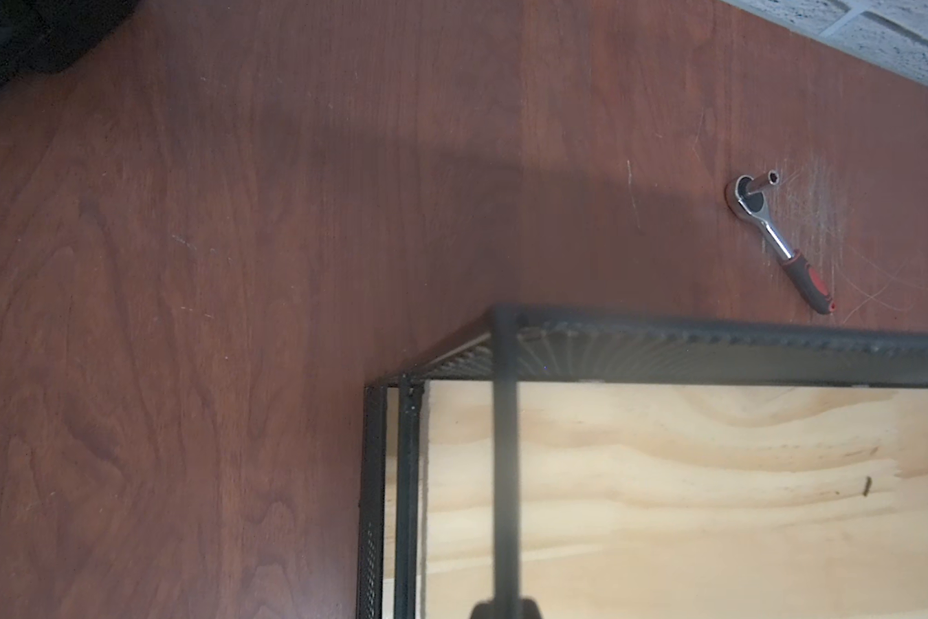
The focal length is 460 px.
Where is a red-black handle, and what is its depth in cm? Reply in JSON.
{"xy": [799, 269], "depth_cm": 42.9}
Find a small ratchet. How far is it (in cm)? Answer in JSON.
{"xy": [744, 195], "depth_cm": 41.5}
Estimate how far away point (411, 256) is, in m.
0.31
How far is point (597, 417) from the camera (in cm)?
16.8
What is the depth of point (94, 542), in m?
0.25
